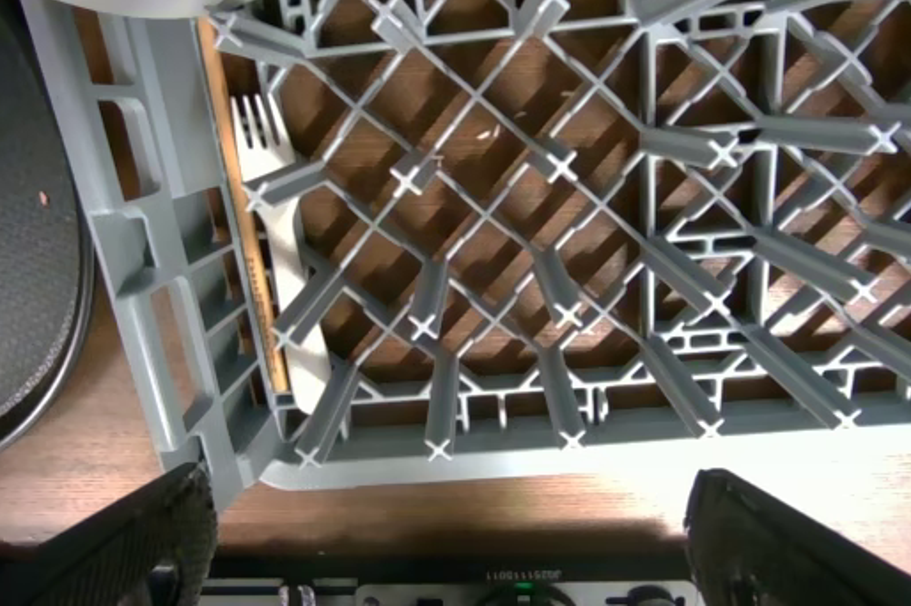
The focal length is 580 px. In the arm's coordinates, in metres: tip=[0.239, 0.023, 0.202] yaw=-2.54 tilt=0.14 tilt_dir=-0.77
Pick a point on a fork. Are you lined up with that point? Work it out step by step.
Fork: at (266, 153)
Where the gripper would land: (465, 245)
Offset right in the image ≈ -0.091 m
Offset up in the image ≈ 0.043 m
Image right, in the arm's axes = (cos(yaw), sin(yaw)) = (cos(-2.54), sin(-2.54)) = (-0.824, -0.566)
Image up, in the arm's axes = (-sin(yaw), cos(yaw)) = (0.566, -0.824)
Move = offset right × image right + offset up × image up = -0.091 × (-0.824, -0.566) + 0.043 × (0.566, -0.824) = (0.099, 0.016) m
New position = tip + move = (0.239, 0.023) + (0.099, 0.016) = (0.338, 0.039) m
Distance to move = √(0.099² + 0.016²) = 0.100 m
Lined up (within 0.02 m)? 0.100 ≥ 0.02, so no
